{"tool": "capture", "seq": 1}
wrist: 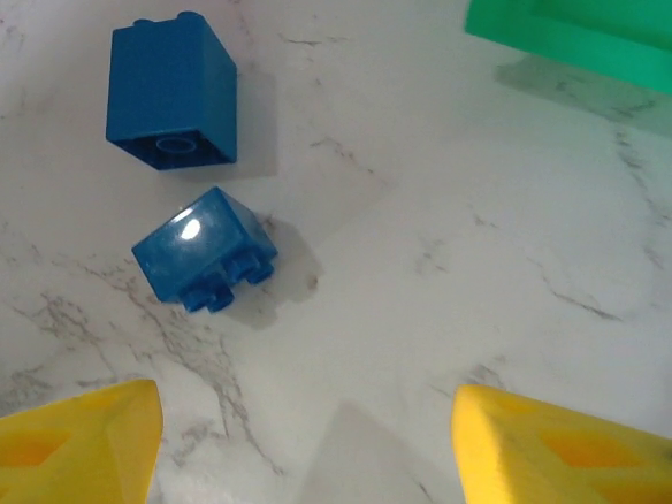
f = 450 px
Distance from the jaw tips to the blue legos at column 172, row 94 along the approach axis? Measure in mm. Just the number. 71
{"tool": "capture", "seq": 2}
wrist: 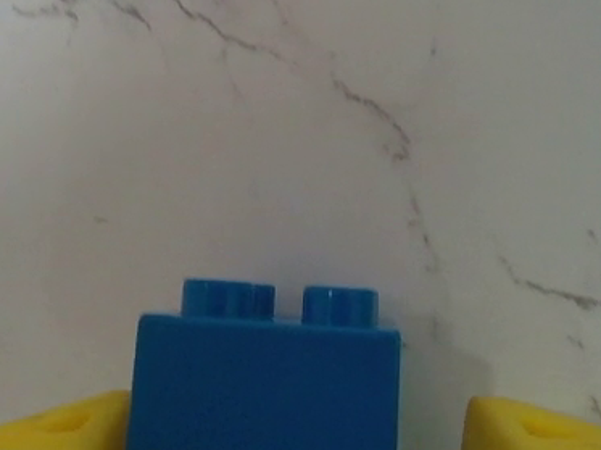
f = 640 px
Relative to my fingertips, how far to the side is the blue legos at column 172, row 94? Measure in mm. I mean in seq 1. 41 to the left
